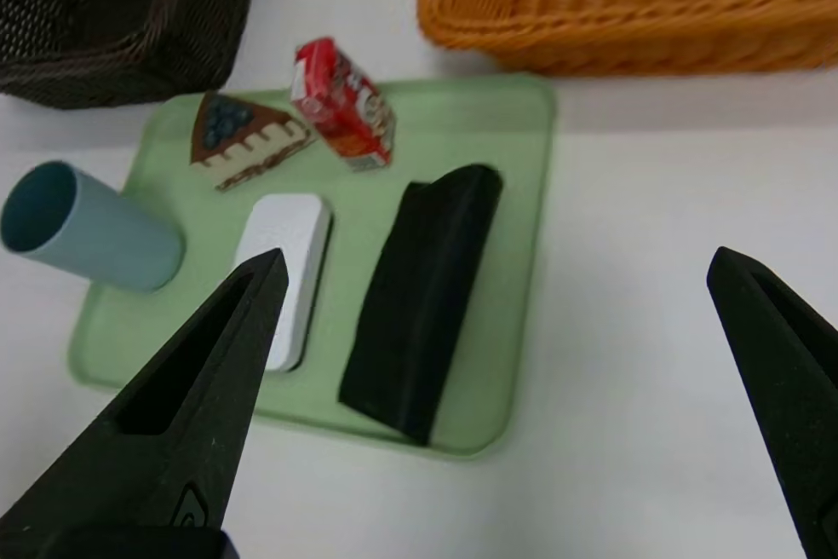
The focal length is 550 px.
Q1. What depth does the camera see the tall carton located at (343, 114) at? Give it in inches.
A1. 14.2 in.

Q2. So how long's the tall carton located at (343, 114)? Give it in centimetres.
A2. 9.8 cm.

